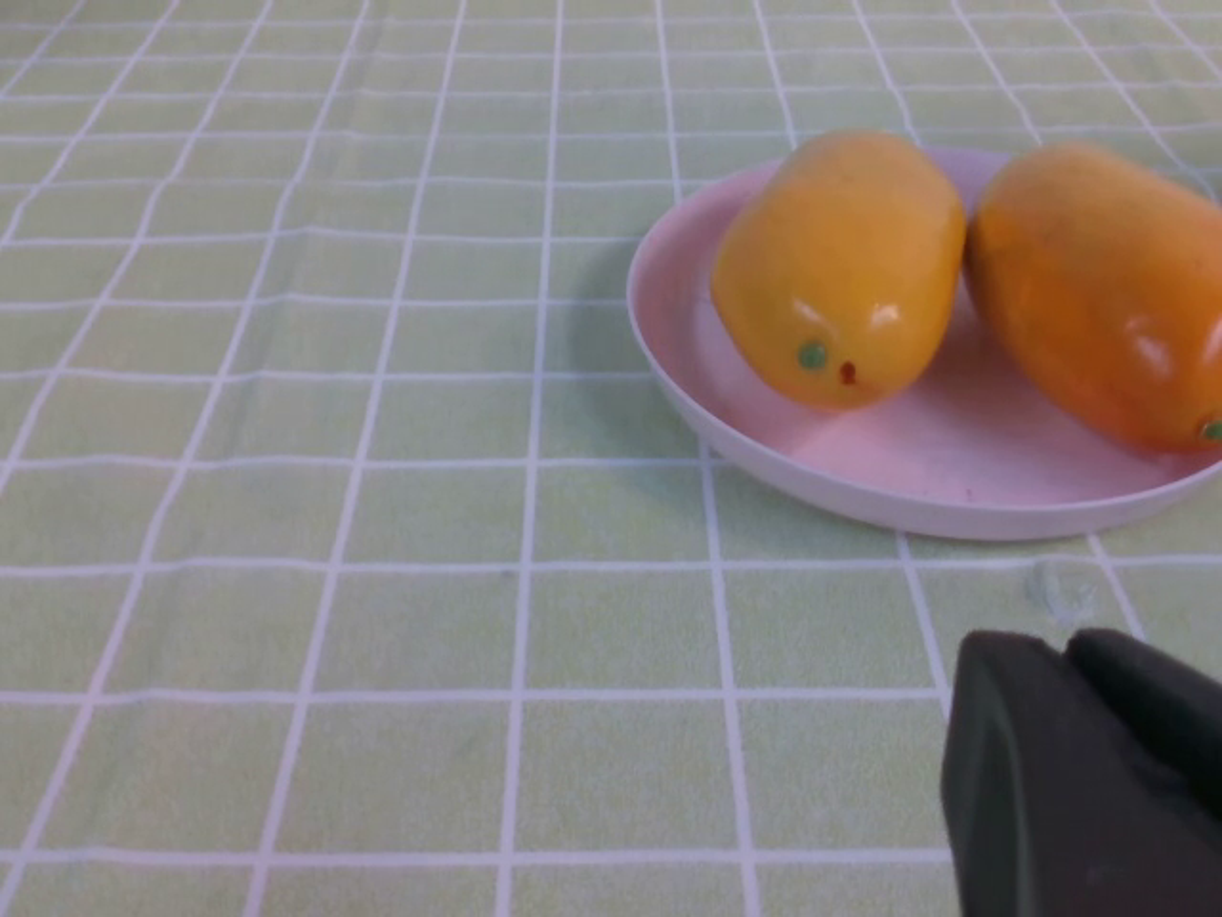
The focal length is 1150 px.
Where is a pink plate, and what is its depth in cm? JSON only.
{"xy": [969, 457], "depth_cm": 31.9}
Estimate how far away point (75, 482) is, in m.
0.321
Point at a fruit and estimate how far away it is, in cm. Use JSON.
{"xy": [833, 281], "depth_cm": 29.0}
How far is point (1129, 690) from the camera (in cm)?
9.6
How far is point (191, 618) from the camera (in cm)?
28.3
